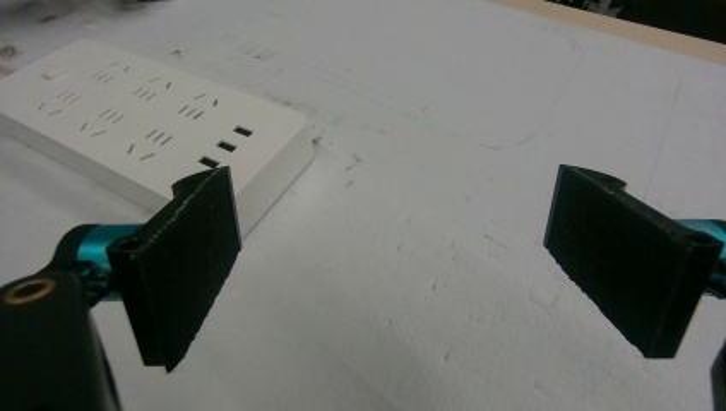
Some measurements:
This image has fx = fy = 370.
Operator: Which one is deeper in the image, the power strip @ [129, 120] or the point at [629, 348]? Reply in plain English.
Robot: As for the point at [629, 348] and the power strip @ [129, 120], the farther away is the power strip @ [129, 120].
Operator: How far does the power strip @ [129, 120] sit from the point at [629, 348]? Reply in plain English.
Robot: Going straight from the point at [629, 348] to the power strip @ [129, 120] covers 288 mm.
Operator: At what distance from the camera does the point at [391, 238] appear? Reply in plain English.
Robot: The point at [391, 238] appears at a camera distance of 201 mm.
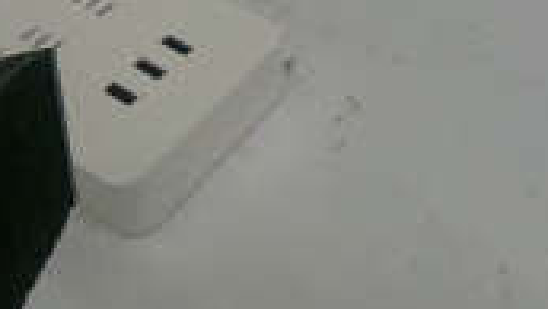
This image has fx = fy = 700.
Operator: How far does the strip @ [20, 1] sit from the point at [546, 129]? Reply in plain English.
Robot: Going straight from the point at [546, 129] to the strip @ [20, 1] covers 203 mm.
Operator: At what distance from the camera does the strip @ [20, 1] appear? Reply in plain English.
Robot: The strip @ [20, 1] appears at a camera distance of 260 mm.
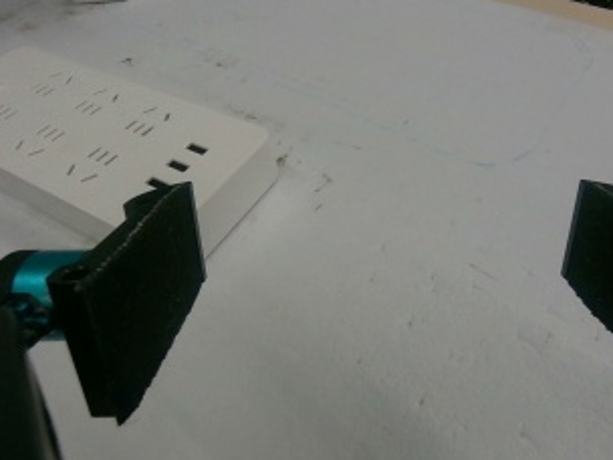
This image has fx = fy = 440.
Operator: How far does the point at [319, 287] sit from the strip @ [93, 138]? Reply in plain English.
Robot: Going straight from the strip @ [93, 138] to the point at [319, 287] covers 147 mm.
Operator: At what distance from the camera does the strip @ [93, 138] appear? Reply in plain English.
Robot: The strip @ [93, 138] appears at a camera distance of 244 mm.
